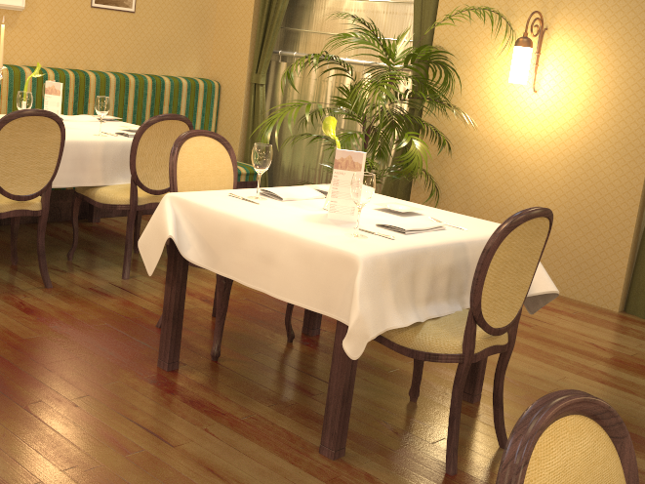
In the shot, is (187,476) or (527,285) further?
(527,285)

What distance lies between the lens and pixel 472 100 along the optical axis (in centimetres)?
610

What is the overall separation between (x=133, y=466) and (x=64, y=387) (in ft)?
2.17

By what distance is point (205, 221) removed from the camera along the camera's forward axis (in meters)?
3.31

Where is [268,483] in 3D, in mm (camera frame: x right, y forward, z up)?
(-176, 2832, -782)

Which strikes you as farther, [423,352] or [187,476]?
[423,352]

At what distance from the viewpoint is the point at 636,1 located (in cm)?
533

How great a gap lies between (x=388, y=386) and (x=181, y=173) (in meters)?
1.35

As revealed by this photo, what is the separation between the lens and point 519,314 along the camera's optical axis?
10.7 ft

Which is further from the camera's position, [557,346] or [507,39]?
[507,39]

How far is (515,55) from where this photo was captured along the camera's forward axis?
217 inches

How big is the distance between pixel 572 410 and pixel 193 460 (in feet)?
6.18

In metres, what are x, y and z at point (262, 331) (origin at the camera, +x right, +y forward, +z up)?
(-0.30, 4.30, -0.44)

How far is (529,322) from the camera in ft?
16.7

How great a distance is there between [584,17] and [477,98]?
89 centimetres

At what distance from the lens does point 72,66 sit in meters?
6.71

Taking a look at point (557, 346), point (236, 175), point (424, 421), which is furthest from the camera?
point (557, 346)

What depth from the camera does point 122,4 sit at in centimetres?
692

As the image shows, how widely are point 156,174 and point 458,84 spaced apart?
7.94 feet

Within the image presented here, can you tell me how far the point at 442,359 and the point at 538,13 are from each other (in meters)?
3.28

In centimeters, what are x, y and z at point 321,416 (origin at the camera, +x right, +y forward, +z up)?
(-1, 341, -68)

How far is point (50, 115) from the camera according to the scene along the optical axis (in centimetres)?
420

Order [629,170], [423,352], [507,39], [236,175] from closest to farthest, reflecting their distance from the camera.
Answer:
1. [423,352]
2. [236,175]
3. [629,170]
4. [507,39]
